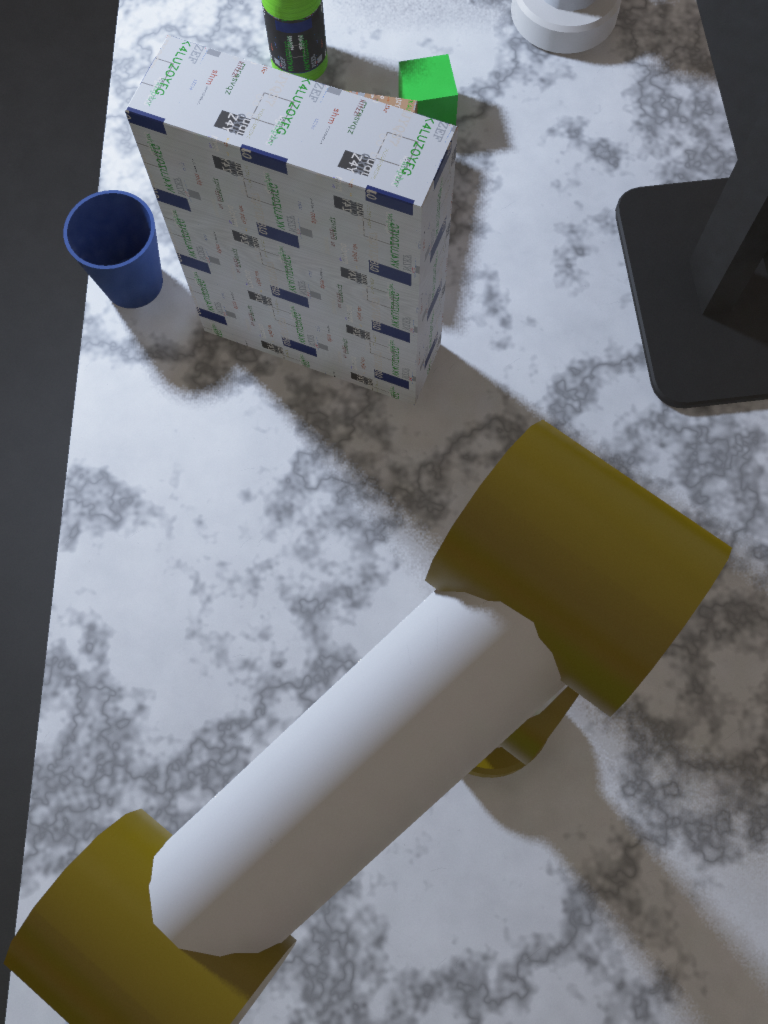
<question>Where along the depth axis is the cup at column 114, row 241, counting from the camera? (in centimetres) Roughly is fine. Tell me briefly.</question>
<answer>Roughly 93 centimetres from the viewpoint.</answer>
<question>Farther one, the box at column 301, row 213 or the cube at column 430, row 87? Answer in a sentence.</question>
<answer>The cube lies farther out.</answer>
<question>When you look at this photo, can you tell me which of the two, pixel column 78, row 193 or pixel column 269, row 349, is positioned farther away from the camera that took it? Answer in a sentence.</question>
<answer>Pixel column 78, row 193 is deeper.</answer>
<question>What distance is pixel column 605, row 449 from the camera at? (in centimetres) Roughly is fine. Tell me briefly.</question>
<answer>About 90 centimetres from the camera.</answer>
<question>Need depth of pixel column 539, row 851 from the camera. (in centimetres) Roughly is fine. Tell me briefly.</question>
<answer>80 centimetres.</answer>
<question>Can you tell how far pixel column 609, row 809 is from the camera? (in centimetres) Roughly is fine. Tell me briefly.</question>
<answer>80 centimetres or so.</answer>
